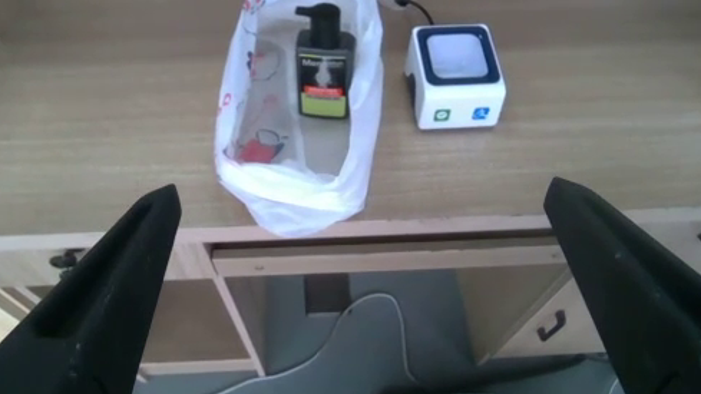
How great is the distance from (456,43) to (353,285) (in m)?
0.778

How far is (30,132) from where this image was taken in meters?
0.543

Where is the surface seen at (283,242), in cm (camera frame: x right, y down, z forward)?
(-8.5, 5.8, 58.0)

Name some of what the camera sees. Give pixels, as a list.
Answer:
- bag (287, 166)

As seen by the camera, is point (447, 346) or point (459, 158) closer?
point (459, 158)

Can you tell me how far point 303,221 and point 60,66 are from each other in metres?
0.431

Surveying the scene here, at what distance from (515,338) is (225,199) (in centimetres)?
66.5

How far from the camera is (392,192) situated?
520 mm

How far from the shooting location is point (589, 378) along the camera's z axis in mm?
1134

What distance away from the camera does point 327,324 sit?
45.52 inches

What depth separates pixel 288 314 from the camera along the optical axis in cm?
116.6

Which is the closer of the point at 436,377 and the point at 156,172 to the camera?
the point at 156,172

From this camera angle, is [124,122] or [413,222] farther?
[124,122]

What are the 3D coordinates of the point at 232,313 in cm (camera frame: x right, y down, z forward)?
(-19.2, 18.9, 74.8)

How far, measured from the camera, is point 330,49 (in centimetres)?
50.1

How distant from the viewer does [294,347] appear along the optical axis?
111.9 cm

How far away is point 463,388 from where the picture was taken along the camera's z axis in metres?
1.090

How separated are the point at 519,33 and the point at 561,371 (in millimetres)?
818
